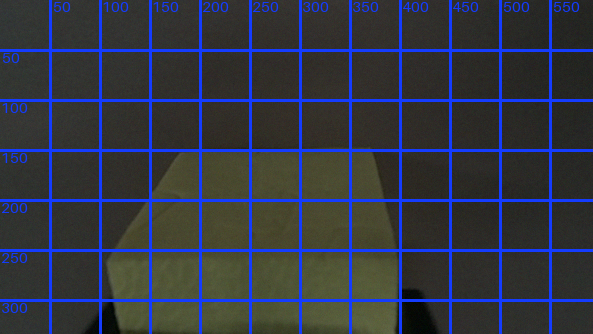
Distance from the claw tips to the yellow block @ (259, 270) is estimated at 0.059m.
